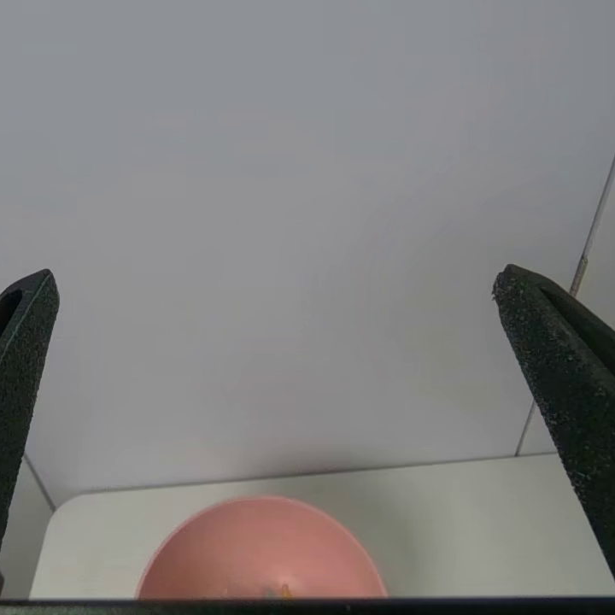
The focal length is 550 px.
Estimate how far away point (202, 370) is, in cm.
38.6
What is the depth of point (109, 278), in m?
0.336
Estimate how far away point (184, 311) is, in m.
0.352
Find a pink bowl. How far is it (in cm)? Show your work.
Location: (265, 543)
Edge pixels: (159, 548), (362, 546)
Apparent size = √((362 - 159)² + (548 - 546)²) = 203 px
Physical size ≈ 12.8 cm
Depth = focal length × physical size / apparent size = 550 × 12.8 / 203 = 34.7 cm
